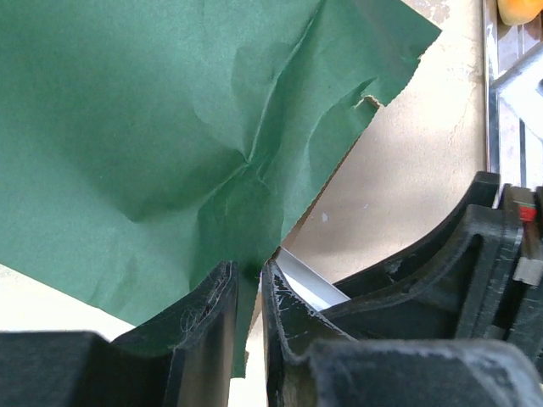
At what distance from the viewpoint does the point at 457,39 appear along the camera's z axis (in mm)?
331

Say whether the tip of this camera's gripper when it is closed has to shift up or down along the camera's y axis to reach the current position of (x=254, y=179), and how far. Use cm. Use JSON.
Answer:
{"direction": "up", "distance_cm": 3.6}

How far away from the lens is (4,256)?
0.637 feet

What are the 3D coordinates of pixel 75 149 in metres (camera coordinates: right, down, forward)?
(-0.098, -0.027, 0.181)

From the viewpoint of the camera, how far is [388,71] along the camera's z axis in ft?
0.46

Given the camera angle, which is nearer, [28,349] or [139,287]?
[28,349]

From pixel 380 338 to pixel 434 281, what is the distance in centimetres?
4.9

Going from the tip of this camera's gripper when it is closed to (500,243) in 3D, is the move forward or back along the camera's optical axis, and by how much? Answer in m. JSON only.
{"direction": "back", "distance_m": 0.022}

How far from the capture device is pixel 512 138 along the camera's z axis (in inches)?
13.16

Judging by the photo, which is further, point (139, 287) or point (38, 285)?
point (38, 285)

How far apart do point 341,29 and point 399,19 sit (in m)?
0.02

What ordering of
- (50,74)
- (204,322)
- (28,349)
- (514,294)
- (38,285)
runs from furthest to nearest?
(38,285) → (50,74) → (514,294) → (204,322) → (28,349)

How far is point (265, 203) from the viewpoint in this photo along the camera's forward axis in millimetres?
154

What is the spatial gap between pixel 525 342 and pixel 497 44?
301 millimetres

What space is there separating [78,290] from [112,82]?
0.371 ft

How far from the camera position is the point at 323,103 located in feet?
0.47

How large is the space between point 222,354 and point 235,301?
0.03 metres

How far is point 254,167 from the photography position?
0.16m

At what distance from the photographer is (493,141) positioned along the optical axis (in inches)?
12.97

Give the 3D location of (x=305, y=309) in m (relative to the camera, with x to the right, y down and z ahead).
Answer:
(0.008, 0.027, 0.093)

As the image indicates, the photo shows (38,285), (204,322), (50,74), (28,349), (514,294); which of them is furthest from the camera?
(38,285)

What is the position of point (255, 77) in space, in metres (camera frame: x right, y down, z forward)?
(-0.007, -0.054, 0.158)

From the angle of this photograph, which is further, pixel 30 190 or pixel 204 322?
pixel 30 190

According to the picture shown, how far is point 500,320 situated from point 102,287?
0.625 ft

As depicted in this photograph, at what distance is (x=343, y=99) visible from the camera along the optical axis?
0.467 feet

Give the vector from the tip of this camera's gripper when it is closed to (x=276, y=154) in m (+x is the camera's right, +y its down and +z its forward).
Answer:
(0.011, -0.046, 0.006)

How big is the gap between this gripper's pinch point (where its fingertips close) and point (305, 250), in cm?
16.5
